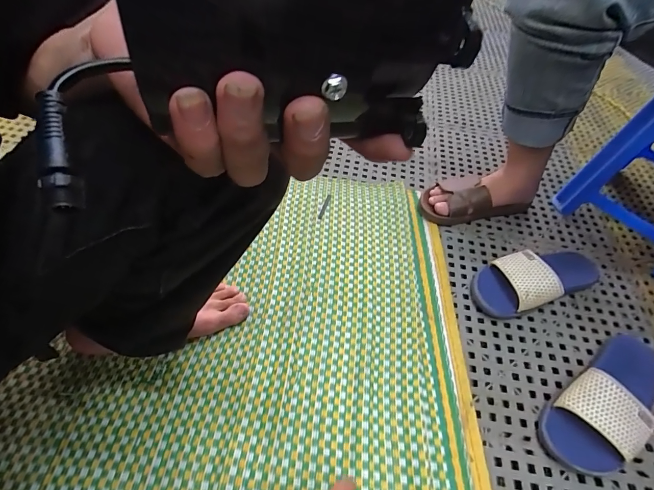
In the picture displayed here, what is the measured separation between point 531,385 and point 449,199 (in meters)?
0.370

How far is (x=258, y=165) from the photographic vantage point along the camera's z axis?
14.6 cm

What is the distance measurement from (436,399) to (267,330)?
27.6 cm

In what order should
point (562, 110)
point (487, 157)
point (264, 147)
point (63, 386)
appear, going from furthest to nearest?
point (487, 157) → point (562, 110) → point (63, 386) → point (264, 147)

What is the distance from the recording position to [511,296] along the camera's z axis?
0.619 meters

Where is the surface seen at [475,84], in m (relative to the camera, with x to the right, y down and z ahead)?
(0.481, -0.520, 1.141)

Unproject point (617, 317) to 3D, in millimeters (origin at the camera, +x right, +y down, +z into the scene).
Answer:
(527, 132, 641)

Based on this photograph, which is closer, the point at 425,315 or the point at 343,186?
the point at 425,315

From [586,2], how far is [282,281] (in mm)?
568

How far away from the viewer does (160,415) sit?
47.8 centimetres

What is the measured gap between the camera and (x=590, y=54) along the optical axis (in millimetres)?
476

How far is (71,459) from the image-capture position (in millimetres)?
440

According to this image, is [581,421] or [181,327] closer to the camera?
[181,327]

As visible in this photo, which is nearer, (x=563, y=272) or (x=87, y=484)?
(x=87, y=484)

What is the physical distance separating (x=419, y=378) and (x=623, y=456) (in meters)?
0.274

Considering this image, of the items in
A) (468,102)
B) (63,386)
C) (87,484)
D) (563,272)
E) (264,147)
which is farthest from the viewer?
(468,102)

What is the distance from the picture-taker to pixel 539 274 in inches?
23.84

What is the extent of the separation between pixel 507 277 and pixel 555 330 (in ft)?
0.391

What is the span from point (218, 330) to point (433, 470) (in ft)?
1.182

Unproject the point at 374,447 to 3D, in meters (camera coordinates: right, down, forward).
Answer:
(0.064, 0.274, 0.476)

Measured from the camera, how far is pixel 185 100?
0.374ft

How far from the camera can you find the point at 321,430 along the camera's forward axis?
0.484 meters

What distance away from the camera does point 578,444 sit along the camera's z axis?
487 millimetres
